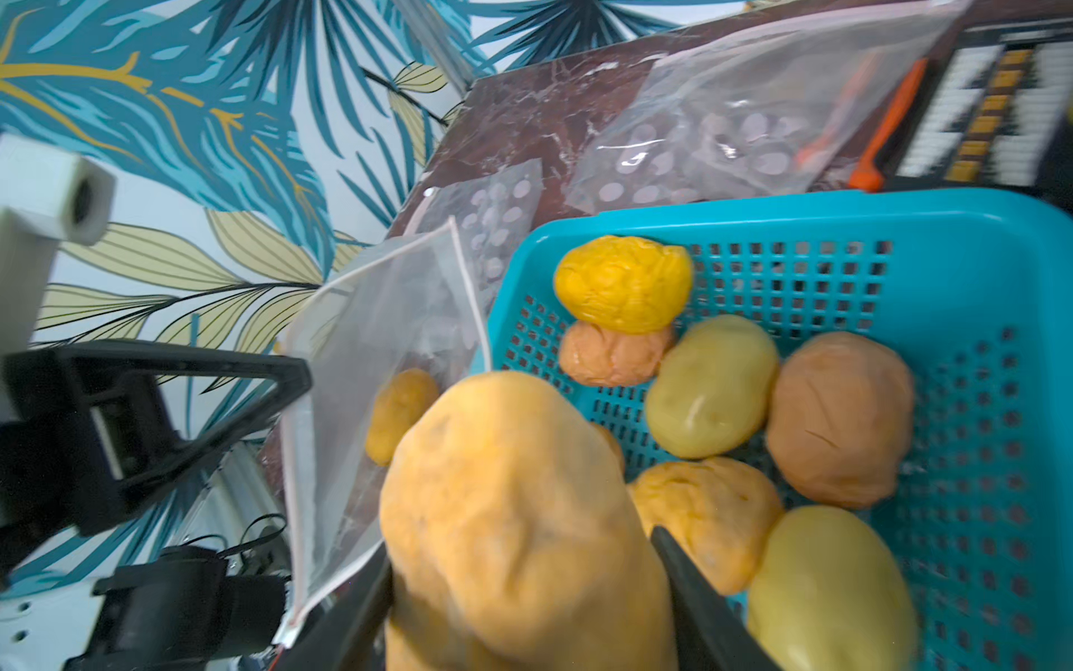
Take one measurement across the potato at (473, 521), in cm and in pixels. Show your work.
Physical size ≈ 5.4 cm
Opposite edges: (380, 521), (639, 521)
Size in the image = 639 - 380 = 259 px
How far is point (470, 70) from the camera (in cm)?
73.0
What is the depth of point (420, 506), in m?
0.07
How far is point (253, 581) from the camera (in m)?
0.36
